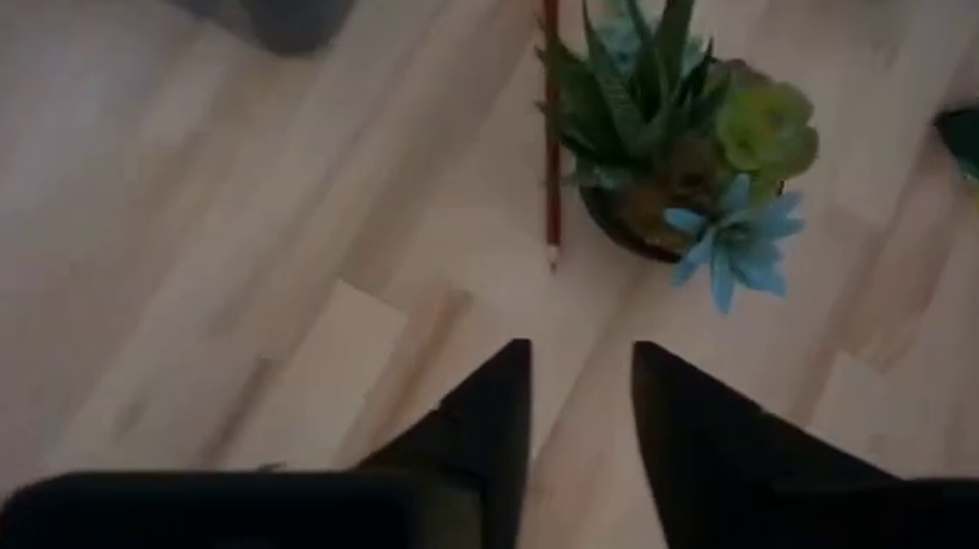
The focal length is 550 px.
**Question:** Suppose the potted plant @ [688, 133] and a cup placed at the exact middle of the image trade positions. Which way does the cup travel, right or left?
A: left
B: right
**Answer:** B

**Question:** Which vertical line of a 3x3 composition grid lies farther from the potted plant @ [688, 133]: left or right?
A: left
B: right
**Answer:** A

